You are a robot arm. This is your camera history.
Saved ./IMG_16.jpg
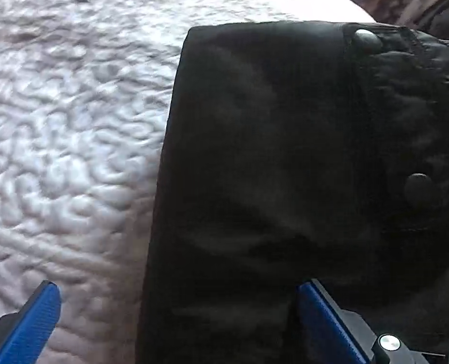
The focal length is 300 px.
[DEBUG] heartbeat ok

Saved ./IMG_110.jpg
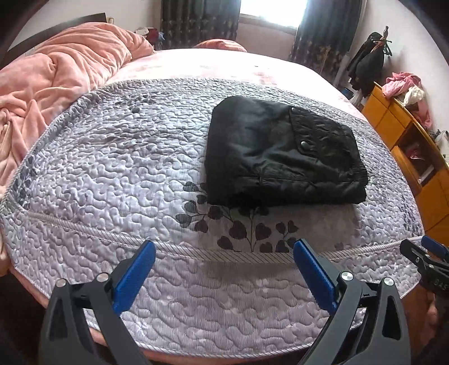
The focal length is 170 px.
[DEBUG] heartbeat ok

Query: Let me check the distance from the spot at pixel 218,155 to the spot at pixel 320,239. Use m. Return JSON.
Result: {"answer_m": 0.223}
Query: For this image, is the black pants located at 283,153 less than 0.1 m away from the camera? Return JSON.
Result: {"answer": false}
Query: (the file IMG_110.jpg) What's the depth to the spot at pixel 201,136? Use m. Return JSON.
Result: {"answer_m": 0.356}
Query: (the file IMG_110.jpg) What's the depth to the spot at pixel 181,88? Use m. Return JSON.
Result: {"answer_m": 0.493}
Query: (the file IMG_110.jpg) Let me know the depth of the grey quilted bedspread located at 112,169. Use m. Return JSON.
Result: {"answer_m": 0.292}
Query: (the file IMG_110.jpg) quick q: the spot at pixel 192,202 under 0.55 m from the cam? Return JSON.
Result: {"answer": true}
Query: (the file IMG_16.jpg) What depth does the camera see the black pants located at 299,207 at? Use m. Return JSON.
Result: {"answer_m": 0.123}
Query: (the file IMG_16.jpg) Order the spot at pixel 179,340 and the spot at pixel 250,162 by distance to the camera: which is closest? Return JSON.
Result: {"answer": "spot at pixel 179,340"}
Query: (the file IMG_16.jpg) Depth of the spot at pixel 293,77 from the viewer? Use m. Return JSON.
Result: {"answer_m": 0.146}
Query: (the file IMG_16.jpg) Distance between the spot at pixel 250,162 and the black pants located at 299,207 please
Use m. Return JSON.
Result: {"answer_m": 0.029}
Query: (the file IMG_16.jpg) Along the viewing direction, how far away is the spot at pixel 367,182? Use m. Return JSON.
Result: {"answer_m": 0.120}
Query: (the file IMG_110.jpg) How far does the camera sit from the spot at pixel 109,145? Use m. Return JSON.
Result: {"answer_m": 0.322}
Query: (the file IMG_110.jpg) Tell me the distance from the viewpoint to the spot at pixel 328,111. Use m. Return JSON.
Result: {"answer_m": 0.548}
